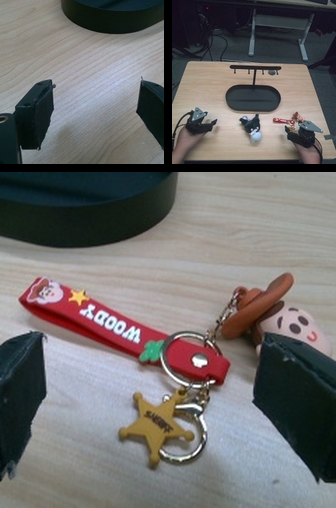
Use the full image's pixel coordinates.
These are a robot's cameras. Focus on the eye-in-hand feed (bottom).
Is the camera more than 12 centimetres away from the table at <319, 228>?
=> yes
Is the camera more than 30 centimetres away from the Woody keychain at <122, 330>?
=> no
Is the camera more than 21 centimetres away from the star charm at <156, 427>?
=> no
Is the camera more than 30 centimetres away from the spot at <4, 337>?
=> no
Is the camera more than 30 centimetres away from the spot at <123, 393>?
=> no
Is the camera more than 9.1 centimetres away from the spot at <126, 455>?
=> yes
